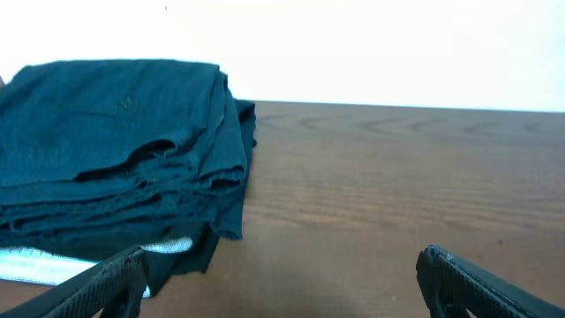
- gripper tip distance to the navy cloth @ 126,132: 0.260 m
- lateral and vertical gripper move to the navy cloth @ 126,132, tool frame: 0.161 m left, then 0.031 m down
